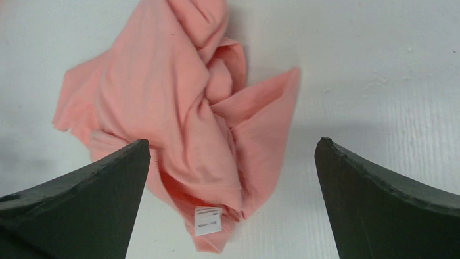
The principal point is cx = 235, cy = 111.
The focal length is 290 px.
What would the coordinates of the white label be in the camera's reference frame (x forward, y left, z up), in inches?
(9.7, 0.8, -3.7)
